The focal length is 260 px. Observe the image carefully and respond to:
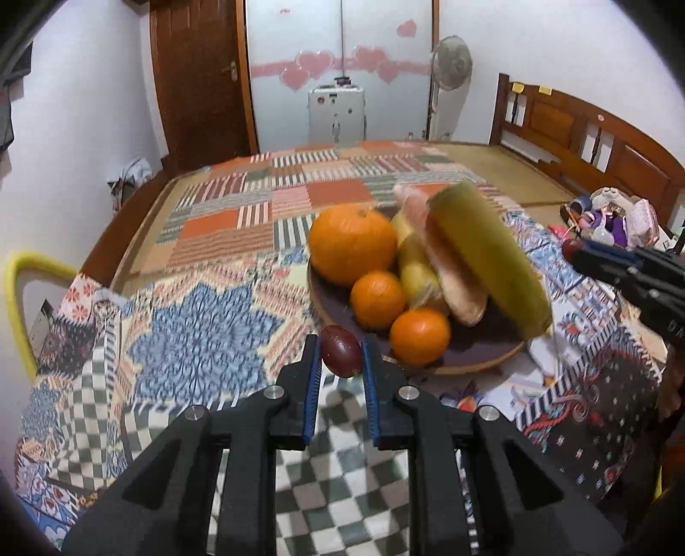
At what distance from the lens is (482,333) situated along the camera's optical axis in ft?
0.538

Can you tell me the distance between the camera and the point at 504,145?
4.277 feet

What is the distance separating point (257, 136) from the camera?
5.703ft

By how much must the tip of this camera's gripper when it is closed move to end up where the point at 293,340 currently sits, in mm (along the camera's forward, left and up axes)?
(55, 36, -12)

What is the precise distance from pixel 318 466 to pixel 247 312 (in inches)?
5.30

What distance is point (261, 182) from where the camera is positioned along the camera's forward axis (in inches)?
33.48

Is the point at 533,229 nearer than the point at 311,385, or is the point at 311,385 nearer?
the point at 311,385

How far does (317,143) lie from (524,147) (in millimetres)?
1326

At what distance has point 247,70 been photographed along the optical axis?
4.348 feet

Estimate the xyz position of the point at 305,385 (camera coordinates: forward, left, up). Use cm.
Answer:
(8.1, 1.3, -3.7)

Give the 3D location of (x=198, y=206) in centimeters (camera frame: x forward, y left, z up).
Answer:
(76.1, 48.4, 23.2)

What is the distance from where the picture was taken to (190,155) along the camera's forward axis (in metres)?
2.096

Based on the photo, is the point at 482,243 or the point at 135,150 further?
the point at 135,150

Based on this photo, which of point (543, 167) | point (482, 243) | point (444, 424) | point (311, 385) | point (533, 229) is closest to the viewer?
point (444, 424)

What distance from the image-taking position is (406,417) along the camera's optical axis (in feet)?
0.228

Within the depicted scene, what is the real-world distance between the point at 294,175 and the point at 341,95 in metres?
0.923

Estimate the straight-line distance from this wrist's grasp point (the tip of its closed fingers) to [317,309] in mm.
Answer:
50

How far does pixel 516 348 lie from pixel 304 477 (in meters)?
0.150

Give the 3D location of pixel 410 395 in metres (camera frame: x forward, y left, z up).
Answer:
(0.075, -0.021, -0.038)

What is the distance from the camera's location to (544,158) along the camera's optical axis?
1034 mm

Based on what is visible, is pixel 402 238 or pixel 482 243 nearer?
pixel 482 243

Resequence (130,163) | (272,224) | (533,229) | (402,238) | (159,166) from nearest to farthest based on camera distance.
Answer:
(402,238), (533,229), (272,224), (130,163), (159,166)

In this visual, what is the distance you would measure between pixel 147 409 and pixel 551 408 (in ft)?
0.912

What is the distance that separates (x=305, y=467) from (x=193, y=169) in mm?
2825

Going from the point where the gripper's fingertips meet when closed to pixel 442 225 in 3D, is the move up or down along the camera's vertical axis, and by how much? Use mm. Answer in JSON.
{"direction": "up", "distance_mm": 65}

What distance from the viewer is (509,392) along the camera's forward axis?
139mm

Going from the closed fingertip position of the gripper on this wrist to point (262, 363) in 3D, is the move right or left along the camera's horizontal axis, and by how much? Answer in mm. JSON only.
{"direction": "left", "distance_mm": 56}
